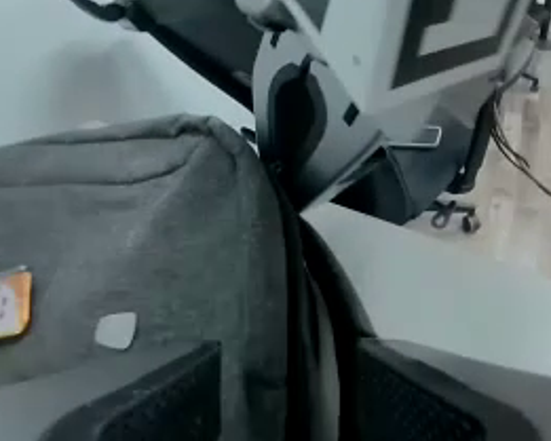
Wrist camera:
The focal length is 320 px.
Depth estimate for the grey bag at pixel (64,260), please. 156 millimetres
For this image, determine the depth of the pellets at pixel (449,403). Can't see any pellets
